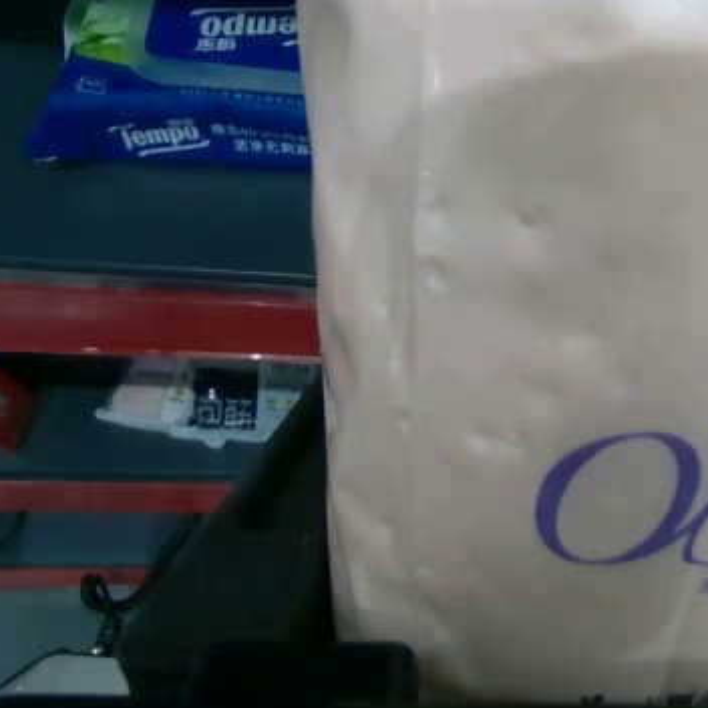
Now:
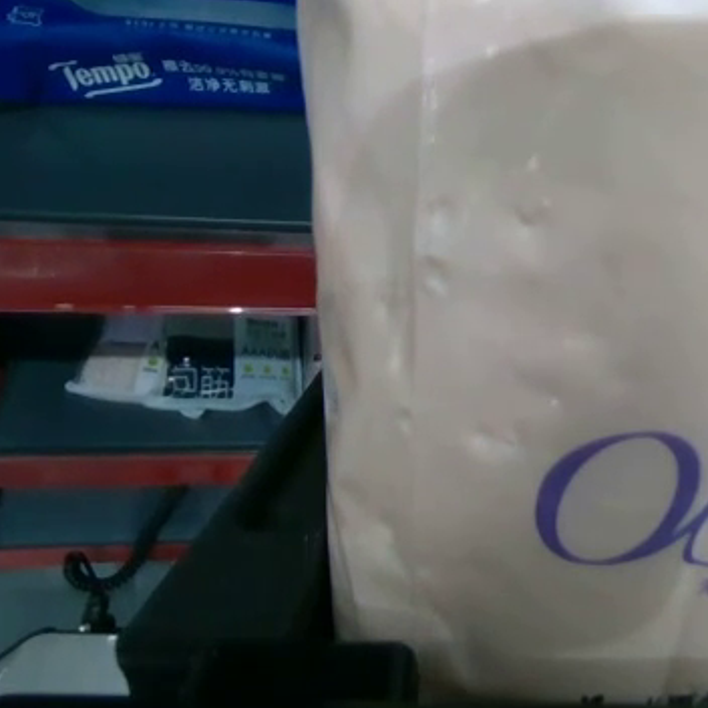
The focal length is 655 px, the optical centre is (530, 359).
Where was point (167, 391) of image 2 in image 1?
[192, 421]
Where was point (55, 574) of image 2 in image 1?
[72, 594]
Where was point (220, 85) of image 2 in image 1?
[263, 146]
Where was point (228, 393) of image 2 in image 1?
[250, 424]
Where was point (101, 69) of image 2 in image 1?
[155, 131]
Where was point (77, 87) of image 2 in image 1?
[132, 147]
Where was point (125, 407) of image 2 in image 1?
[151, 435]
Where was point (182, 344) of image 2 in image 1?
[208, 376]
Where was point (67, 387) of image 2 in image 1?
[96, 414]
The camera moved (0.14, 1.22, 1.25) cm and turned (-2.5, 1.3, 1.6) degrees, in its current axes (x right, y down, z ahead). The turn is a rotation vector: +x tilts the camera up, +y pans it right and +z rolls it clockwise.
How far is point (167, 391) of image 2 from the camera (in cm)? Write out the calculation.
Match in image 1: (192, 421)
Lens distortion: small
With the camera's turn undone = (192, 421) rotated by (2.5, -1.3, -1.6) degrees = (176, 403)
Shift in y = 403 − 391 = 12 px
Pixels from centre = 403 − 359 = 44 px
Depth = (focal length × move down − pixels from centre × move ahead) ÷ shift = (655 × 1.22 − 44 × 1.25) ÷ 12 = (799.1 − 55) ÷ 12 = 744.1 ÷ 12 = 62.0 cm
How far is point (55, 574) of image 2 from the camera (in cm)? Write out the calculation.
Match in image 1: (72, 594)
Lens distortion: too large to triangulate
Estimated depth ≈ 98.7 cm
